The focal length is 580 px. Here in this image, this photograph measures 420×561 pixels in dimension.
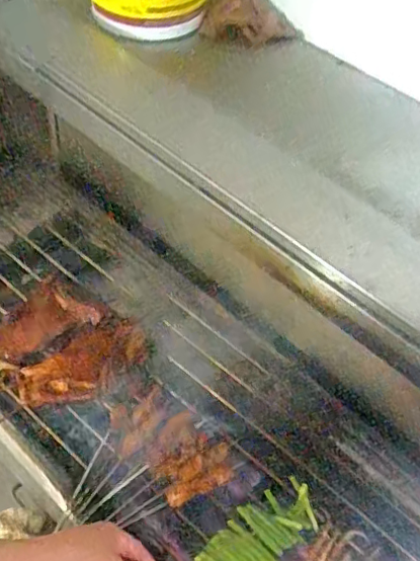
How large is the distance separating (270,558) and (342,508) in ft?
0.334

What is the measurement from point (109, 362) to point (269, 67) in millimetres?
519

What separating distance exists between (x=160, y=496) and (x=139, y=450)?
65mm

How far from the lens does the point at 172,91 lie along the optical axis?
102.1cm

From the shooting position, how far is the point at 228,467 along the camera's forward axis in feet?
2.053

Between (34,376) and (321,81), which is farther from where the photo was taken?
(321,81)

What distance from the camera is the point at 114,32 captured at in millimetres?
931

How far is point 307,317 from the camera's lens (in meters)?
0.776

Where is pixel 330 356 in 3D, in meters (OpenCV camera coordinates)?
(0.156, 0.108, 0.762)

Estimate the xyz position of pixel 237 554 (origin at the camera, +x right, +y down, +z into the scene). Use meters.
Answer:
(0.028, 0.288, 0.567)

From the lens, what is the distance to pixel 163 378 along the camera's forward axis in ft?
2.329

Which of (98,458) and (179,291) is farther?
(179,291)

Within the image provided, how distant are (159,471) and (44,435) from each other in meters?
0.148

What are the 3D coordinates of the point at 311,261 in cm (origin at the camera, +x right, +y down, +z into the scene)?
(10.1, -1.1, 60.7)

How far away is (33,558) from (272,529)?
256mm

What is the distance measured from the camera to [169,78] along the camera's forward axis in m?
1.004

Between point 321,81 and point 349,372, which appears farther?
point 321,81

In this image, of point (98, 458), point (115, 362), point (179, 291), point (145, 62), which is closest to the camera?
point (98, 458)

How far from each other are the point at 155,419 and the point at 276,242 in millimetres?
248

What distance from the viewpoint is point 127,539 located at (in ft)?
1.688

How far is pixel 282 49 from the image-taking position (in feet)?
3.051

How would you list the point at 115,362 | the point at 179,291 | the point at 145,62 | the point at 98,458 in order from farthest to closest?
the point at 145,62
the point at 179,291
the point at 115,362
the point at 98,458

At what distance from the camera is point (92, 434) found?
2.165 feet
